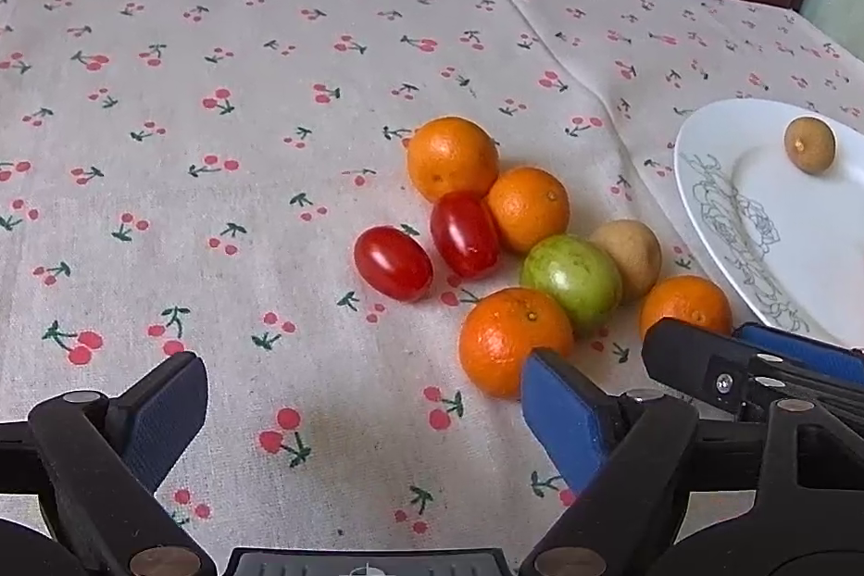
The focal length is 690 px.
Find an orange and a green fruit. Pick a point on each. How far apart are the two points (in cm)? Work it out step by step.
Orange: at (515, 322), depth: about 18.4 cm
Green fruit: at (566, 268), depth: about 20.1 cm
Offset in the image plane: about 2.3 cm
Depth offset = 20.1 - 18.4 = 1.7 cm
Distance = sqrt(offset in the image plane^2 + depth offset^2) = sqrt(2.3^2 + 1.7^2) = 2.9 cm
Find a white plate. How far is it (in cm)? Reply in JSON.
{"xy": [787, 234], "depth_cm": 25.9}
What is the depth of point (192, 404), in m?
0.129
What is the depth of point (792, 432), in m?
0.079
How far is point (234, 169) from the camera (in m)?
0.249
